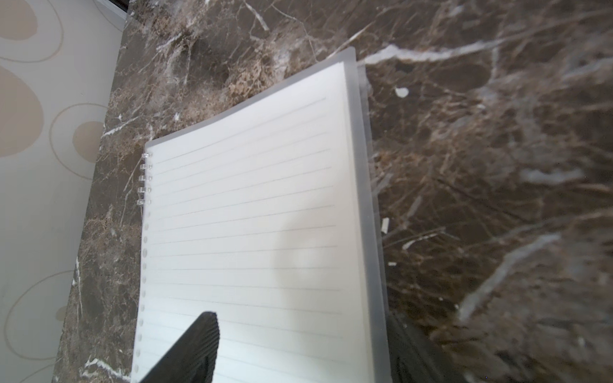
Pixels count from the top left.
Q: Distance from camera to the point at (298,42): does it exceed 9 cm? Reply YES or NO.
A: YES
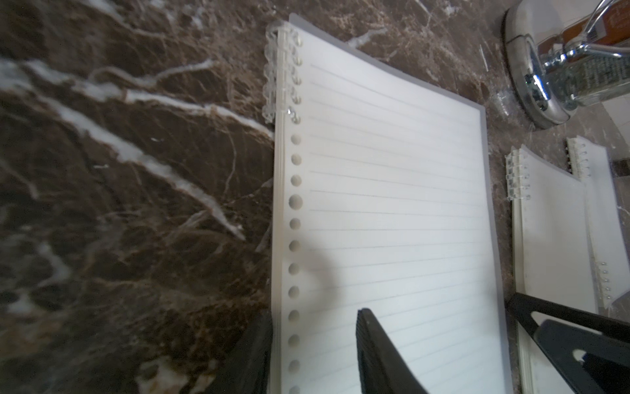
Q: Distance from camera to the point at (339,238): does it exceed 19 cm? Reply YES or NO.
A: NO
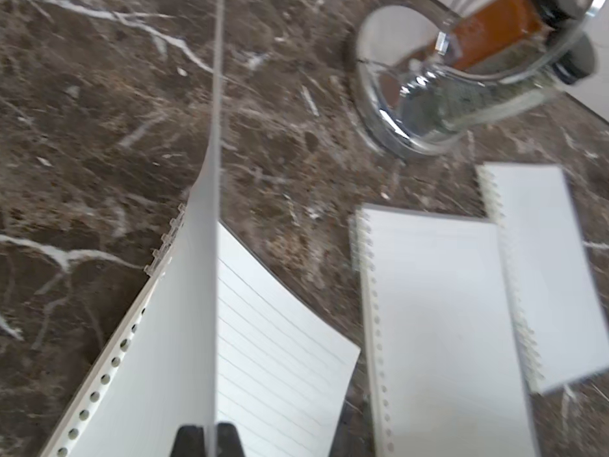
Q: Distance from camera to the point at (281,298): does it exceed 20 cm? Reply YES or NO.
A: YES
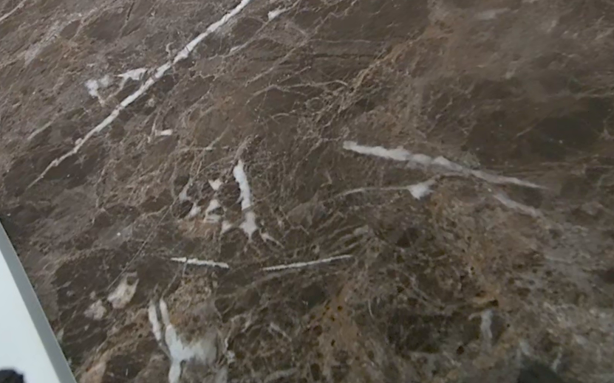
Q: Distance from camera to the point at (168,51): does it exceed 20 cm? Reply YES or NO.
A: YES
